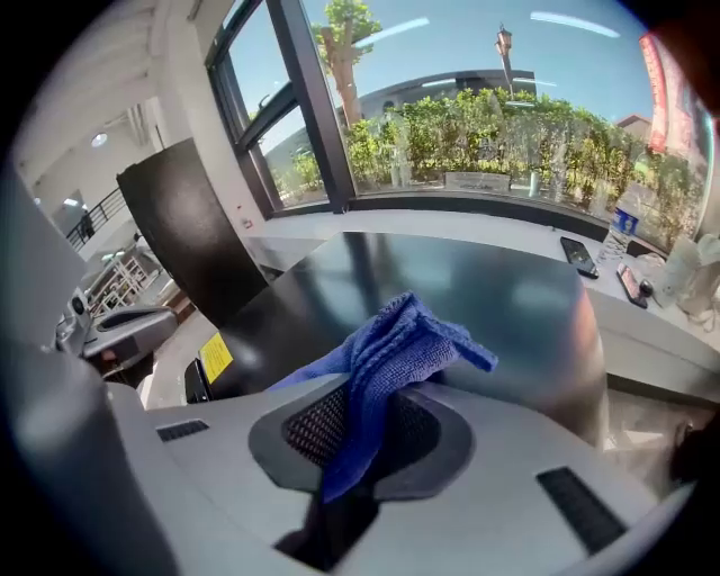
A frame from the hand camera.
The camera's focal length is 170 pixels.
### Please determine how far apart the cloth near (388, 353) and the spot at (359, 411) are.
3.9 centimetres.

### Please determine how far apart the spot at (404, 235) and the spot at (380, 227) are.
32.5 centimetres.

### Please determine how far apart the spot at (410, 189) and the spot at (479, 225) are.
36.7 centimetres.

### Please determine how far apart the spot at (484, 275) and the spot at (419, 161) are.
64.6 centimetres.

